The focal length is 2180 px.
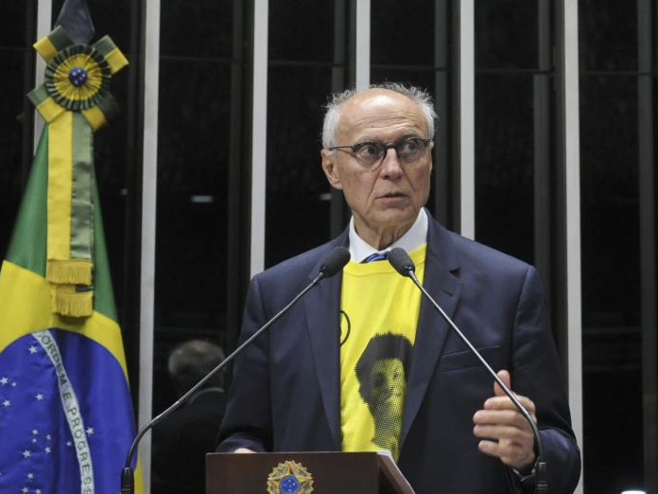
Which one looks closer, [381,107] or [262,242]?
[381,107]

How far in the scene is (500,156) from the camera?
31.1ft

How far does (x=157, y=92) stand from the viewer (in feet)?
30.1

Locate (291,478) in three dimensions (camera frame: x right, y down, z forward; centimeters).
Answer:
(-6, 40, 380)

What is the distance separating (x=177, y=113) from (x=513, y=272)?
13.2 feet

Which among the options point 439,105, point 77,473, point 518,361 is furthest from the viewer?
point 439,105

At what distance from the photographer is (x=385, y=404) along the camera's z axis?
202 inches

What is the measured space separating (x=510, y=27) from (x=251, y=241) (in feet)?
4.98

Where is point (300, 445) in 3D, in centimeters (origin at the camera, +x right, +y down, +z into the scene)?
(-7, 47, 522)

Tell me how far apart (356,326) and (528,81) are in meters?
4.31

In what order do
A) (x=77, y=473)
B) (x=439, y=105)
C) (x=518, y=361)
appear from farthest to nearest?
(x=439, y=105) → (x=77, y=473) → (x=518, y=361)

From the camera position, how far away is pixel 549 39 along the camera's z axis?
9591 mm

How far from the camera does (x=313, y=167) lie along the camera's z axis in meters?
9.31

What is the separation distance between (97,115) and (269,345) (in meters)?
3.05

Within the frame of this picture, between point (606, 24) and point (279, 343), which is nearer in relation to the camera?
point (279, 343)

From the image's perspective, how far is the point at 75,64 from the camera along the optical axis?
838 cm

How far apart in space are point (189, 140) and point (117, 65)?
2.72 feet

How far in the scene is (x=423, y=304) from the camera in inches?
209

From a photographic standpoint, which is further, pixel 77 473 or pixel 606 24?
pixel 606 24

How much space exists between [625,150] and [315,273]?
13.6 ft

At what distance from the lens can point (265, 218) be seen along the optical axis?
921 centimetres

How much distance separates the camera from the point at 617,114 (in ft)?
31.2

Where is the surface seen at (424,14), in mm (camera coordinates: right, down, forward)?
(420, -1015, 9554)
